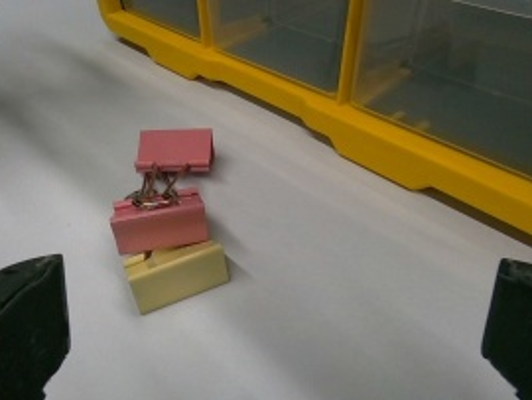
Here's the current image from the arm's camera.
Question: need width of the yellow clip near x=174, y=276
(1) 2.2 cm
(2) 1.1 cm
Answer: 1

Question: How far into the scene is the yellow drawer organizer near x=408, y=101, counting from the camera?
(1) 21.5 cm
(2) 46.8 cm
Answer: 1

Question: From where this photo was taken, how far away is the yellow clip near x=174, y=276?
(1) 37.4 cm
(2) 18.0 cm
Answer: 2

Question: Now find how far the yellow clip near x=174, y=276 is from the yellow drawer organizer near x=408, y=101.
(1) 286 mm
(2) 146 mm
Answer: 2

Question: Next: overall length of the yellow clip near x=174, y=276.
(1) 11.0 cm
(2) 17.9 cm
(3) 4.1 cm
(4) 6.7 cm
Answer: 3

